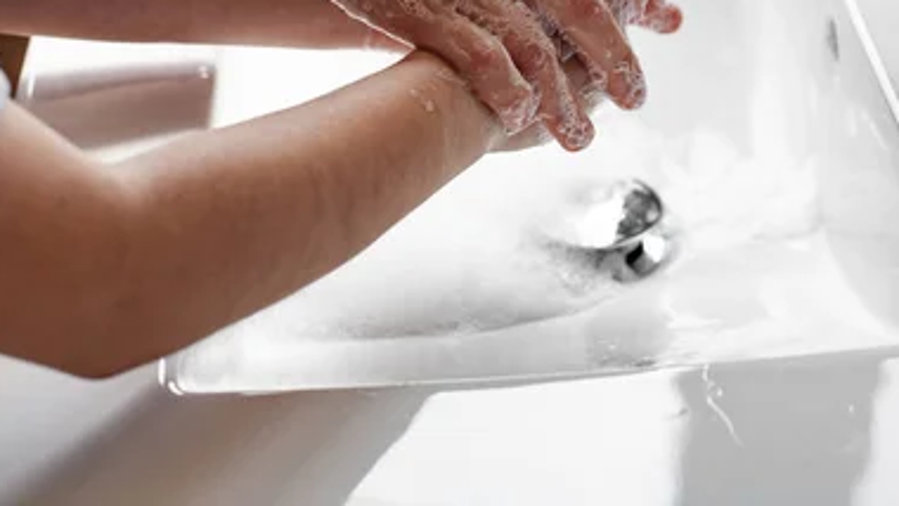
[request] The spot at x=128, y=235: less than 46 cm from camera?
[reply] No
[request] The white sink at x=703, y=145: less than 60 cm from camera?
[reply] No
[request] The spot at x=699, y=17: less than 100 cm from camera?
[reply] No
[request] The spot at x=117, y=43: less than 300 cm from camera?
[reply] Yes
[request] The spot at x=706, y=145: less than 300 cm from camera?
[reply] Yes
